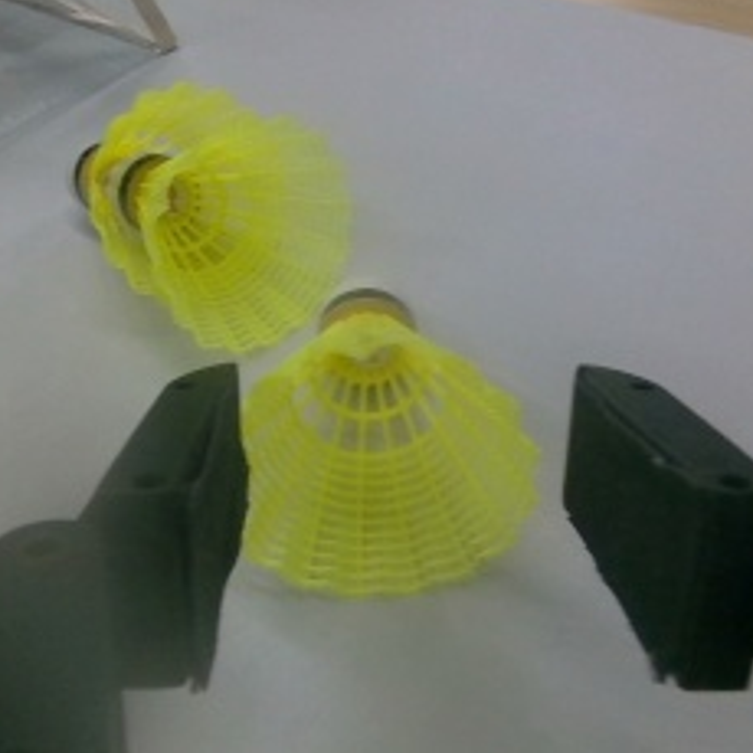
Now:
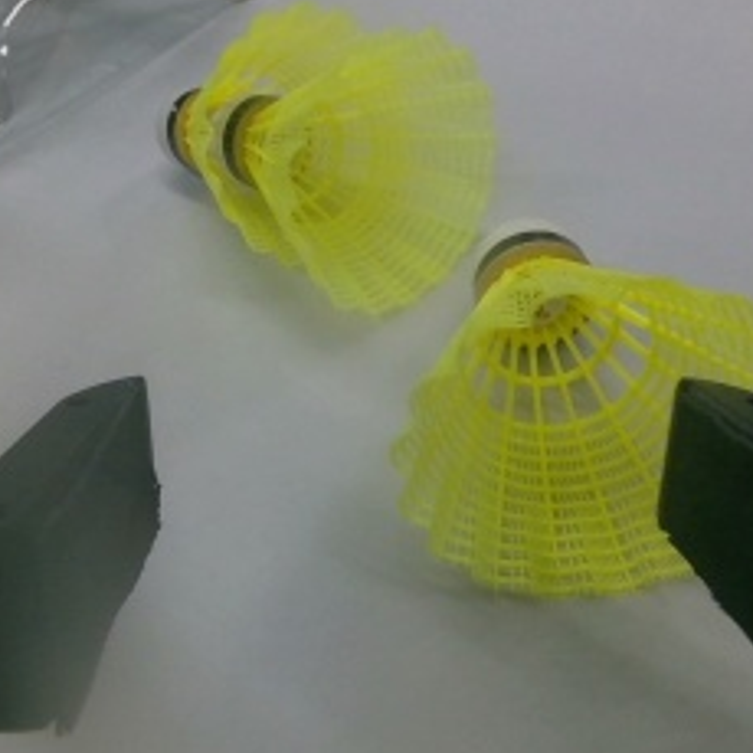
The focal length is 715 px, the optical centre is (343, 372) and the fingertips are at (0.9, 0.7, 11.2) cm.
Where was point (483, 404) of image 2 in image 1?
[311, 433]
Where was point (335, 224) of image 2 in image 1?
[215, 270]
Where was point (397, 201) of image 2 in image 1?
[270, 252]
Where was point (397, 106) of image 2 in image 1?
[270, 171]
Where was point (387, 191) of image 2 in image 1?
[262, 243]
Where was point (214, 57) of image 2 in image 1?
[115, 116]
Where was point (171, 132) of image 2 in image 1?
[77, 179]
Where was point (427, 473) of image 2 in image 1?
[251, 490]
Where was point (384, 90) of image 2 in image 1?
[258, 157]
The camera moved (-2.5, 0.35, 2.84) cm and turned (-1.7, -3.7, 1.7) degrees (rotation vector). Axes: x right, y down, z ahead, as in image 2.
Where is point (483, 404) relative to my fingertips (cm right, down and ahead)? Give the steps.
Same point in image 1: (311, 433)
Lens distortion: small
Without the rotation = (311, 433) rotated by (1.7, 3.7, -1.7) degrees = (359, 412)
Disparity in x = 359 − 483 = -124 px
Pixels from centre = 359 − 343 = 16 px
Depth = (focal length × move right − pixels from centre × move ahead) / disparity = (715 × (-2.5) − 16 × 2.84) / (-124) = (-1787.5 − 45.44) / (-124) = -1832.94 / (-124) = 14.8 cm
Right of the camera = (x − centre x) × depth / focal length = (483 − 343) × 14.8 / 715 = 2.9 cm
Down from the camera = (y − centre y) × depth / focal length = (404 − 372) × 14.8 / 715 = 0.7 cm
Offset = (right, down, depth) − fingertips = (2.9, 0.7, 14.8) − (0.9, 0.7, 11.2) = (2.0, 0.0, 3.6) cm
If I closed now, would that point be between the fingertips? no
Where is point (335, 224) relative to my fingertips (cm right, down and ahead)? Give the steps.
Same point in image 1: (215, 270)
Lens distortion: small
Without the rotation = (215, 270) rotated by (1.7, 3.7, -1.7) degrees = (258, 252)
Disparity in x = 258 − 335 = -77 px
Pixels from centre = 258 − 343 = -85 px
Depth = (focal length × move right − pixels from centre × move ahead) / disparity = (715 × (-2.5) − (-85) × 2.84) / (-77) = (-1787.5 − (-241.4)) / (-77) = -1546.1 / (-77) = 20.1 cm
Right of the camera = (x − centre x) × depth / focal length = (335 − 343) × 20.1 / 715 = -0.2 cm
Down from the camera = (y − centre y) × depth / focal length = (224 − 372) × 20.1 / 715 = -4.2 cm
Offset = (right, down, depth) − fingertips = (-0.2, -4.2, 20.1) − (0.9, 0.7, 11.2) = (-1.1, -4.9, 8.9) cm
If I closed now, would that point be between the fingertips? no
